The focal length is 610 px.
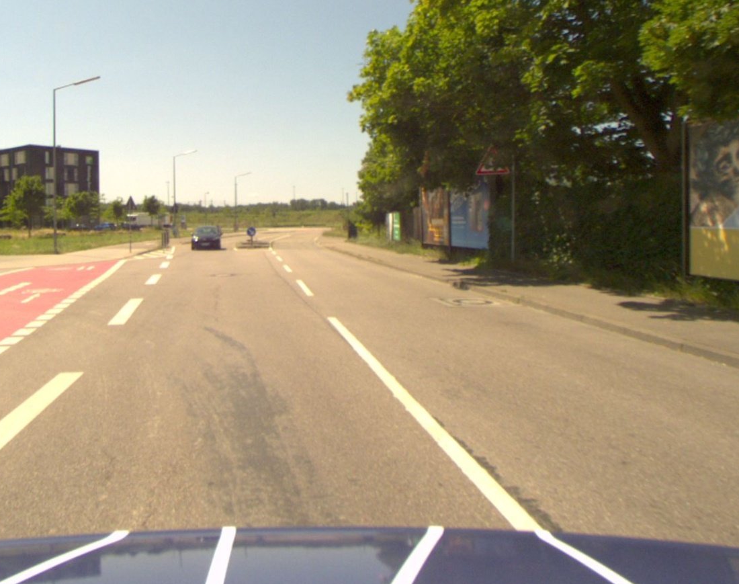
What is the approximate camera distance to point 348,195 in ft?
145

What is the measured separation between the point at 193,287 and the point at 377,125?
6394 mm

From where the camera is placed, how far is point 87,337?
8.54m

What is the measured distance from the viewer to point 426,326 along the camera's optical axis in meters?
10.3

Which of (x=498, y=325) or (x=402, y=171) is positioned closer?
(x=498, y=325)

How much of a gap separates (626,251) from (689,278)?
5.84 feet

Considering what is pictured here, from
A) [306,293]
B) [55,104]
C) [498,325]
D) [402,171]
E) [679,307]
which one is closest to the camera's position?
[498,325]

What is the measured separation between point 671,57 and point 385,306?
625cm

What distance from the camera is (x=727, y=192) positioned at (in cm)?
1113

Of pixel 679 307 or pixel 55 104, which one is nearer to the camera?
pixel 679 307

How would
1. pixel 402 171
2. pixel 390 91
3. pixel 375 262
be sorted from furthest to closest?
1. pixel 375 262
2. pixel 402 171
3. pixel 390 91

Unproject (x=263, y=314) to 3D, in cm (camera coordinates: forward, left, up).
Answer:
(1092, 200, -41)

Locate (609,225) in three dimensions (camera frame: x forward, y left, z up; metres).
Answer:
(14.42, -4.81, 1.50)

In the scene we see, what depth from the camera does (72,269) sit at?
807 inches

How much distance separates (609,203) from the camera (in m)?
14.5

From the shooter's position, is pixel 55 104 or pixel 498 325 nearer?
pixel 498 325

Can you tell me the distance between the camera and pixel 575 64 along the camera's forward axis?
12644 mm

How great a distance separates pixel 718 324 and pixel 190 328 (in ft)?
25.6

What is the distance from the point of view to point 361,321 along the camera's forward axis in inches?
413

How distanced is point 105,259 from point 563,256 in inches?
749

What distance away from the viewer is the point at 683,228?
1232 centimetres

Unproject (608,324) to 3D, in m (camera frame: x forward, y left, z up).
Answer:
(10.48, -3.40, -0.42)

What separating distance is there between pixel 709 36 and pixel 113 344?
787 cm
